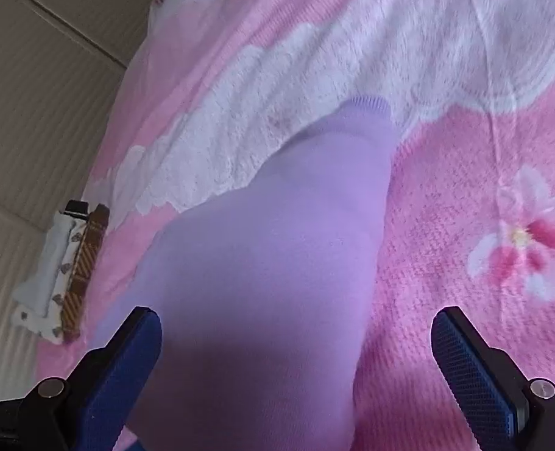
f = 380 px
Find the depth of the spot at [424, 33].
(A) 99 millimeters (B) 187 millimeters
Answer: (B)
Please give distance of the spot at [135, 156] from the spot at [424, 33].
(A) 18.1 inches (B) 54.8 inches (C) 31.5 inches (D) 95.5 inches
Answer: (A)
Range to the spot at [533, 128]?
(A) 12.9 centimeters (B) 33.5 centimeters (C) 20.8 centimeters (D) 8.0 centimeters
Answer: (A)
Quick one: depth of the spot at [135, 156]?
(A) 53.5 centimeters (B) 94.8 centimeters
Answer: (A)
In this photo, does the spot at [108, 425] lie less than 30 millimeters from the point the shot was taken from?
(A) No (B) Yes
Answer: (A)
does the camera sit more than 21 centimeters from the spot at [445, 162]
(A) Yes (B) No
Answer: (B)
